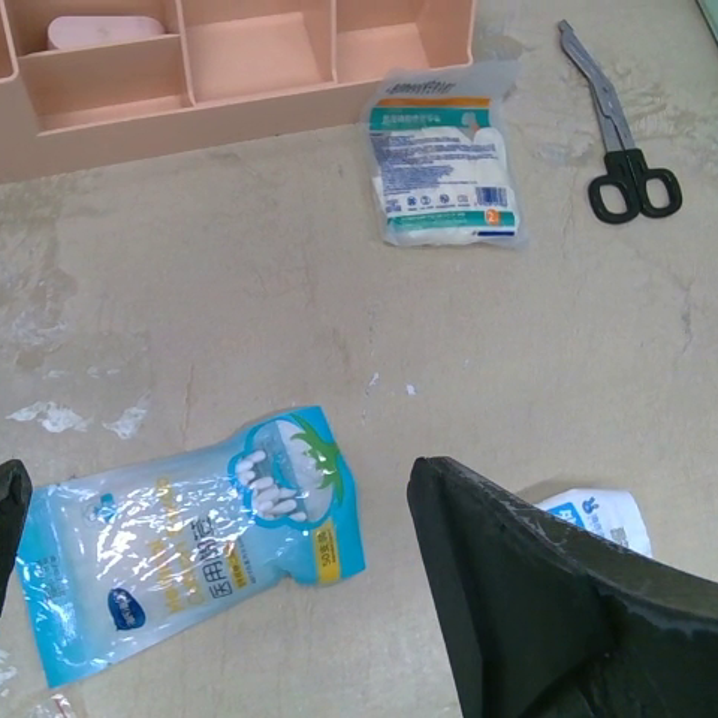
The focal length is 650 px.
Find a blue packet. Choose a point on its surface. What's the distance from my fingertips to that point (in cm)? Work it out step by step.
Where the fingertips would meet: at (231, 474), depth: about 14.8 cm
Blue packet: at (165, 537), depth: about 31.8 cm
Forward = object depth - fingertip depth = 31.8 - 14.8 = 17.0 cm
Right of the fingertips: about -4.2 cm
Down from the fingertips: about 6.0 cm
Total distance = sqrt(forward^2 + right^2 + down^2) = sqrt(17.0^2 + (-4.2)^2 + 6.0^2) = 18.5 cm
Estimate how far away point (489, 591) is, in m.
0.113
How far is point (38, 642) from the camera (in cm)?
30.8
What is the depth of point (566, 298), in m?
0.388
